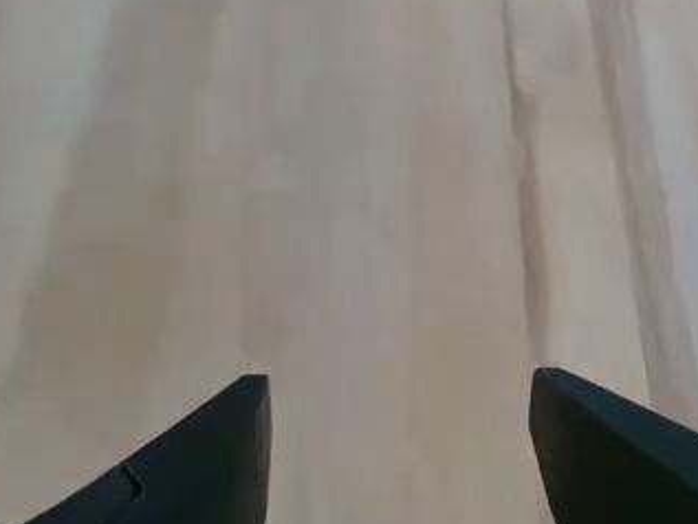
**What depth would a depth sensor at the camera report for point (115, 434), in cm? Answer in JSON.**
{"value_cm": 23.8}

**Give the depth of point (494, 285) relative to the camera. Give it in cm. Answer in JSON.**
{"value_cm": 29.3}

**Distance between point (3, 249) and point (494, 285) please
Give it in cm. Answer in JSON.**
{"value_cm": 19.2}

